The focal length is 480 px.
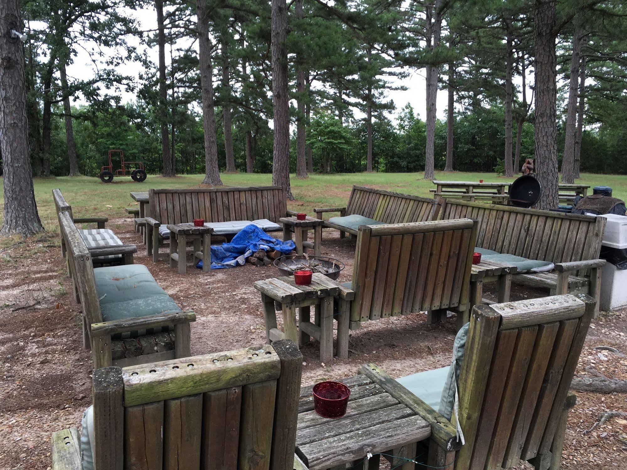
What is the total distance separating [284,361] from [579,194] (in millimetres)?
12915

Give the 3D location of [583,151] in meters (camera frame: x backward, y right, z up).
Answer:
(-34.66, 19.55, 6.01)

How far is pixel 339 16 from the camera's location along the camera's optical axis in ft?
38.2

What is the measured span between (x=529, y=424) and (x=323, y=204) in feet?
37.4

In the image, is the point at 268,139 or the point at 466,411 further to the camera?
the point at 268,139

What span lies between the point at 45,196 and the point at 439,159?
3156 cm

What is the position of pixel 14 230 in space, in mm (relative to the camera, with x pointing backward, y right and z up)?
(-8062, -5028, 79)

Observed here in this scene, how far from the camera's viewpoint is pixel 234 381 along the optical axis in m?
1.14

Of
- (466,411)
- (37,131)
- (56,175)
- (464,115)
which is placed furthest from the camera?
(464,115)

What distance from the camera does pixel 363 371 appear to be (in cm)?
229

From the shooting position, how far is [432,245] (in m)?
3.64

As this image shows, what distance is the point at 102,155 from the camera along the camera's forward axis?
112ft

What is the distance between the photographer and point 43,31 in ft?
67.2

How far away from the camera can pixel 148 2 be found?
2003 centimetres

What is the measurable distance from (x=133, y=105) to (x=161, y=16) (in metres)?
7.10

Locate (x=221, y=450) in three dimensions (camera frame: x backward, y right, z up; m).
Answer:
(-1.20, -0.23, -0.54)

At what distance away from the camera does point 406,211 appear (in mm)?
7074

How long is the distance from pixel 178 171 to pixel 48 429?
34.4 metres

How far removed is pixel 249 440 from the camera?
1.21m

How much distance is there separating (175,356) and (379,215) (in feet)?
17.3

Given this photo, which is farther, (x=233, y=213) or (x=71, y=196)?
(x=71, y=196)

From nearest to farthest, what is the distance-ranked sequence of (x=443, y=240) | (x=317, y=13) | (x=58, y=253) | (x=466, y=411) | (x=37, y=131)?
(x=466, y=411) → (x=443, y=240) → (x=58, y=253) → (x=317, y=13) → (x=37, y=131)
